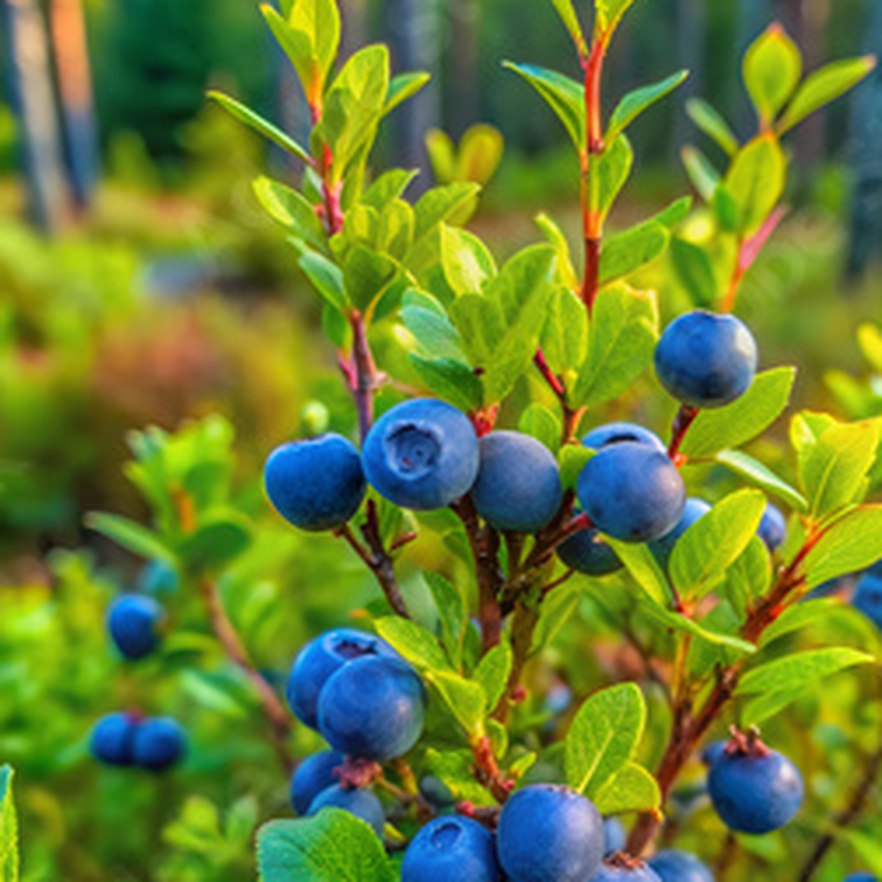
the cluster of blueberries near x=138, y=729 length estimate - 3 centimeters
